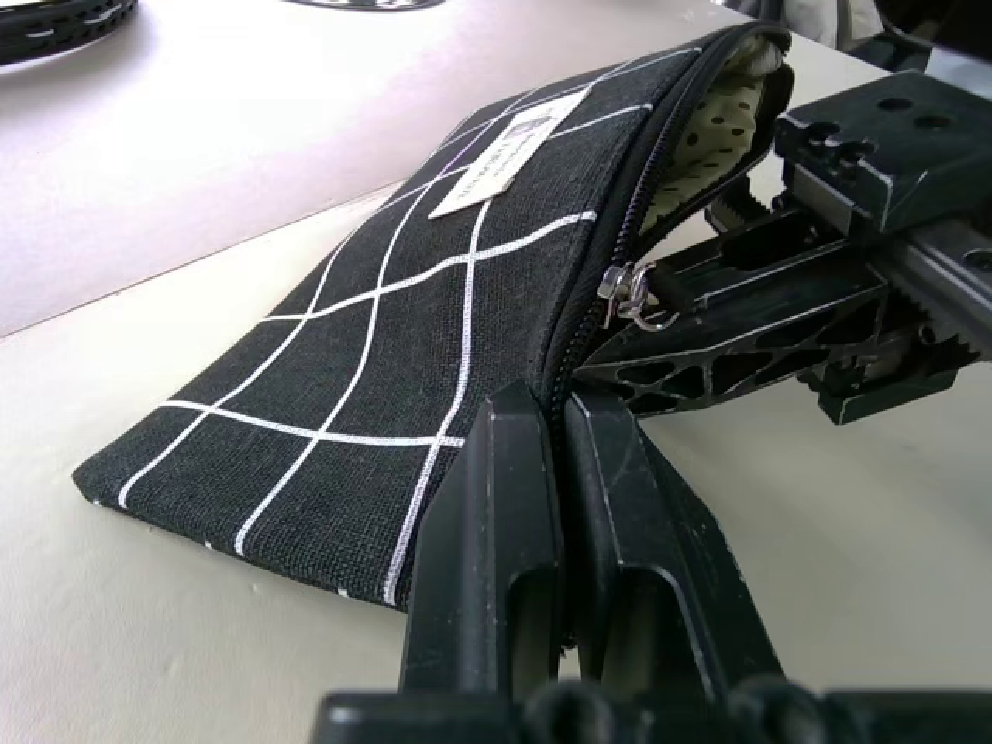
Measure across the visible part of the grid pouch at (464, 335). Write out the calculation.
Actual size ~ 17.8 cm
Edges: (225, 551), (787, 46)
Size in pixels = sqrt((787 - 225)**2 + (551 - 46)**2) = 756 px
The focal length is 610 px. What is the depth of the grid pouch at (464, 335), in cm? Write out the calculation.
Distance from the camera = focal length * actual size / size in pixels = 610 * 17.8 / 756 = 14.4 cm
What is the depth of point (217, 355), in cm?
18.7
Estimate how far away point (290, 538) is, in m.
0.128
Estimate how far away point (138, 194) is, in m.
0.228
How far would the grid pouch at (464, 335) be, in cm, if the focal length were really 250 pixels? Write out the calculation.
Distance from the camera = focal length * actual size / size in pixels = 250 * 17.8 / 756 = 5.9 cm
